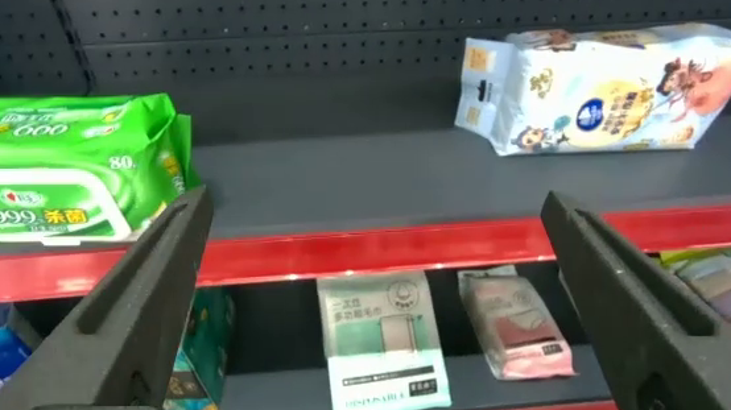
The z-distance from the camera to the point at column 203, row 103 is 53.3 cm.
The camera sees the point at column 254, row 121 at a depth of 49.4 cm.
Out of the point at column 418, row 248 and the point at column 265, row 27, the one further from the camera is the point at column 265, row 27.
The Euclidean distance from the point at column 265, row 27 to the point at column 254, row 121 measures 14.2 cm.
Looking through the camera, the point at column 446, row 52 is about 59.6 cm away.
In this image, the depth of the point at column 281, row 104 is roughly 52.8 cm.
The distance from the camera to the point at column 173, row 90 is 56.6 cm.
